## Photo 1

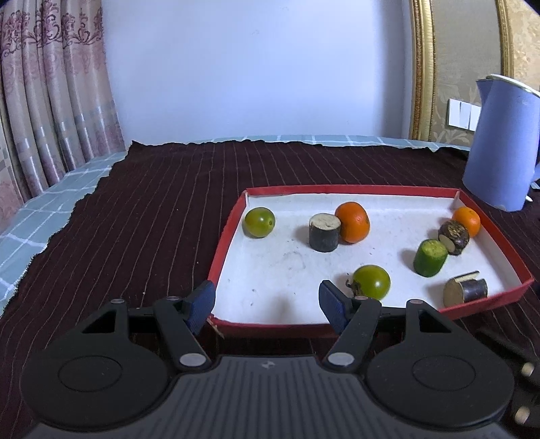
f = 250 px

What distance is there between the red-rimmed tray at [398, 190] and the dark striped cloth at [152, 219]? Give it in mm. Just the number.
342

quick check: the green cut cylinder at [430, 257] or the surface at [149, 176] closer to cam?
green cut cylinder at [430, 257]

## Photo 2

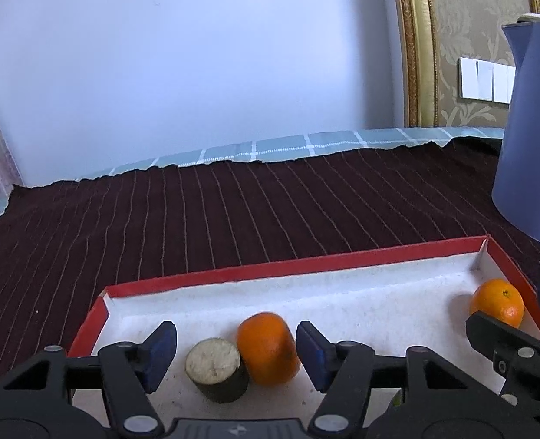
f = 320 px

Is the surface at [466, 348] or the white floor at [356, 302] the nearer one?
surface at [466, 348]

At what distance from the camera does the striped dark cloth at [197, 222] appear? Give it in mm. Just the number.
351

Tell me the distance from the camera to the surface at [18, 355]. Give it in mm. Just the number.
204

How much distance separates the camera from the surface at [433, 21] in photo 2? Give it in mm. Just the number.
503

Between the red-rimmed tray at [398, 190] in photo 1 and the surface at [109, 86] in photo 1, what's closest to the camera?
red-rimmed tray at [398, 190] in photo 1

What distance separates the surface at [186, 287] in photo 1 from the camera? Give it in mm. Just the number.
230

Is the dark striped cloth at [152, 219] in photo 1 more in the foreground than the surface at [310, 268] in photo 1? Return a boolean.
false

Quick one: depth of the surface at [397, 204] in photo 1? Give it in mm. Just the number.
306

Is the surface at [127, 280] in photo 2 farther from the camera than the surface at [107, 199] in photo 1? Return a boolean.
false

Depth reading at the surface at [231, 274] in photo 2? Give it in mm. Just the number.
225

